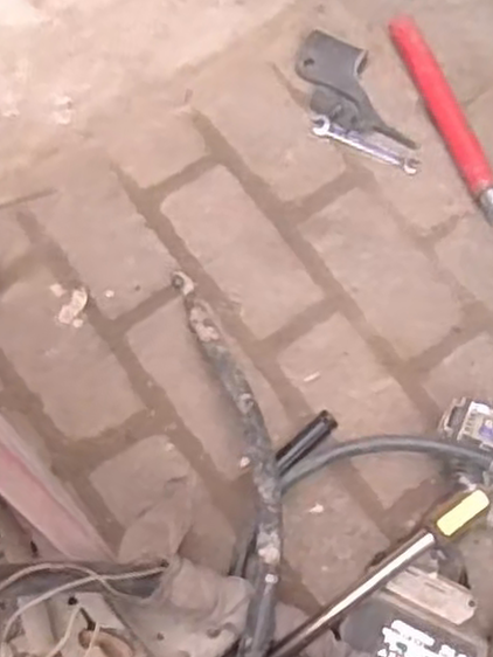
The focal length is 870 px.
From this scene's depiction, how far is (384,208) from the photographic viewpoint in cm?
89.1

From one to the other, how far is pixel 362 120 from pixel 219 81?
0.15 meters

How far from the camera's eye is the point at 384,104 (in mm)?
927

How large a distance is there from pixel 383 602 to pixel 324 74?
21.28 inches

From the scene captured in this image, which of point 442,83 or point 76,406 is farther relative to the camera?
point 442,83

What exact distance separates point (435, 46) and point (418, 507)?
1.634ft

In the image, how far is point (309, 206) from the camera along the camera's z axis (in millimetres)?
895

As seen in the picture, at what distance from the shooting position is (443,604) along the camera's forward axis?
66.9 centimetres

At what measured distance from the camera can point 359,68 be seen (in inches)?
37.04

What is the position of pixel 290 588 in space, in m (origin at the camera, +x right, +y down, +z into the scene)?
(0.038, 0.230, 0.750)

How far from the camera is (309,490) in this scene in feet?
2.53

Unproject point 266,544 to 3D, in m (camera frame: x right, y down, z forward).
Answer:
(0.015, 0.162, 0.642)

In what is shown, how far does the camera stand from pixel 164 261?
2.854 ft

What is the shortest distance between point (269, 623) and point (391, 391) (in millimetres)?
278

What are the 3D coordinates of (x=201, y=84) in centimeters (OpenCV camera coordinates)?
(-4.4, -24.4, 94.3)

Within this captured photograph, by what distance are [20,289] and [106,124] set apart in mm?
192

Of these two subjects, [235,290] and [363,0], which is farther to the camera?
[363,0]

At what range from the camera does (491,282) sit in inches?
33.60

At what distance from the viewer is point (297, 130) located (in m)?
0.92

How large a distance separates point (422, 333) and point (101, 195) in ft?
1.13
